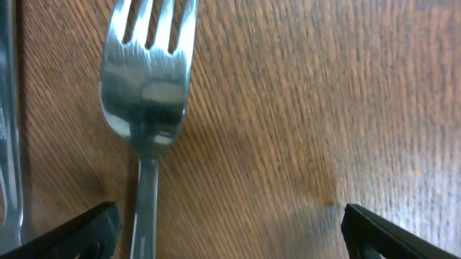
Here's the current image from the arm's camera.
shift to point the gripper at the fork @ column 145, row 75 = 3 cm left, 5 cm up
jaws-to-silver handle @ column 145, row 230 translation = 4 cm left, 2 cm down, 1 cm forward
the thin metal utensil @ column 15, row 188 in-plane gripper correction = 10 cm left, 0 cm up
